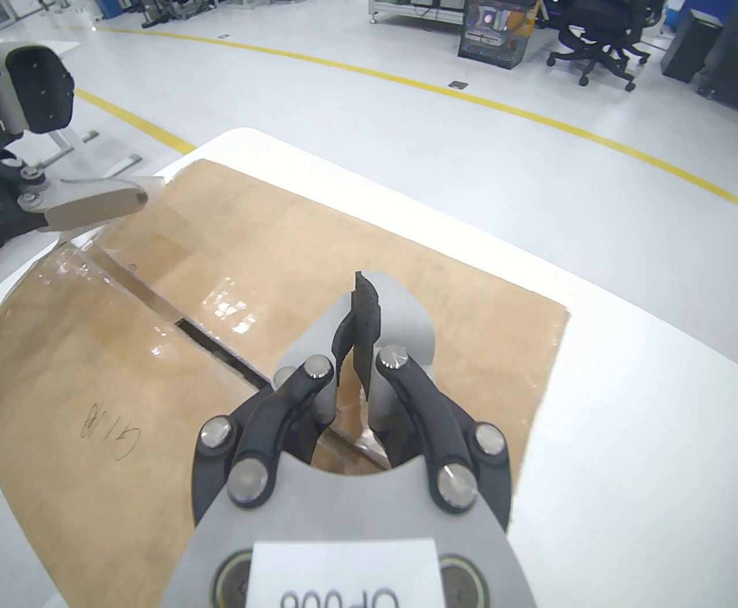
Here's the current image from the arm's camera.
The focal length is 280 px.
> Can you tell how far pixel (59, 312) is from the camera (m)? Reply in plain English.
Pixel (59, 312) has a depth from the camera of 0.166 m.
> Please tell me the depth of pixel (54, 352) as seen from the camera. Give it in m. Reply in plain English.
In this image, the depth of pixel (54, 352) is roughly 0.152 m.
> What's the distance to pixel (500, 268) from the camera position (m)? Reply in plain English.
The z-distance from the camera to pixel (500, 268) is 0.353 m.
